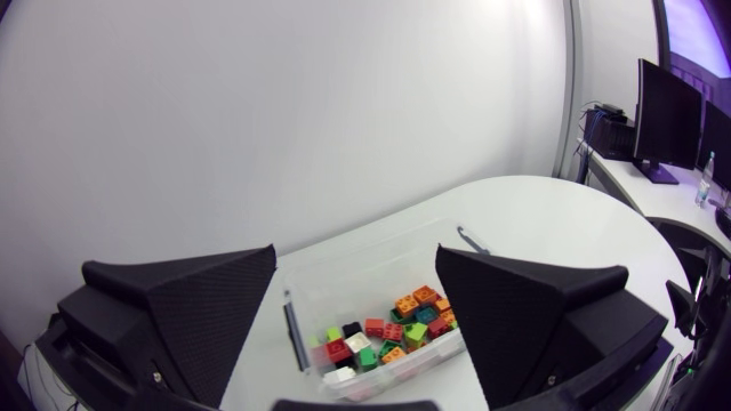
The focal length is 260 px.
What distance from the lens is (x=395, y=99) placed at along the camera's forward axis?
0.609m

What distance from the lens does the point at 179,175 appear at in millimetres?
452

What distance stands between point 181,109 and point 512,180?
3.221ft

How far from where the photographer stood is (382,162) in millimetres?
664

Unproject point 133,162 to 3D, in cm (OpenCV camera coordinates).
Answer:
(-45.9, -4.9, 38.9)

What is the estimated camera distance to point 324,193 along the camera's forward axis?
0.626 m

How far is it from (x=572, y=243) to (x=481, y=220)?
27.9cm

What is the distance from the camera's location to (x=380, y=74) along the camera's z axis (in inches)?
22.24

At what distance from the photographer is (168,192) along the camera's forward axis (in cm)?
45.1

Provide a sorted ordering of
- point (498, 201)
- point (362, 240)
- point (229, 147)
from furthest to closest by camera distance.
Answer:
point (498, 201) > point (362, 240) > point (229, 147)

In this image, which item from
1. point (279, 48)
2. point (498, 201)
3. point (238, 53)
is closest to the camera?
point (238, 53)

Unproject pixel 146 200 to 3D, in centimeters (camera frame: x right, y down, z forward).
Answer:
(-45.3, 3.1, 43.0)

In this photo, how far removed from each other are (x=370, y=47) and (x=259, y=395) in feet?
2.378

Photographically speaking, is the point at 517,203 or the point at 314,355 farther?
the point at 517,203

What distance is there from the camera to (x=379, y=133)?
0.627 meters

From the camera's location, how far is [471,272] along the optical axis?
0.248ft

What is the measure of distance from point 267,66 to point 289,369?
0.563 m

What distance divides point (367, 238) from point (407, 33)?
0.526m

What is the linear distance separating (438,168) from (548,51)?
2.839 ft

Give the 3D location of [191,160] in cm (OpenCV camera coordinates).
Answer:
(-33.5, -5.3, 45.4)

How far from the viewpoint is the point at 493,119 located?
0.802m

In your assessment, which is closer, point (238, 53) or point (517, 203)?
point (238, 53)

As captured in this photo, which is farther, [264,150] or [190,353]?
[264,150]
